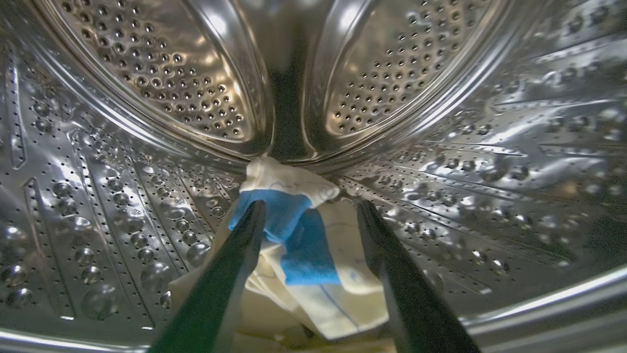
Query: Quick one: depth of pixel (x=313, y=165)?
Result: 28.5 cm.
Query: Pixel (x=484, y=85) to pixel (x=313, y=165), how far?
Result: 18.8 cm.
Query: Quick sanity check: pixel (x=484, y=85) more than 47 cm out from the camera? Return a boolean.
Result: False
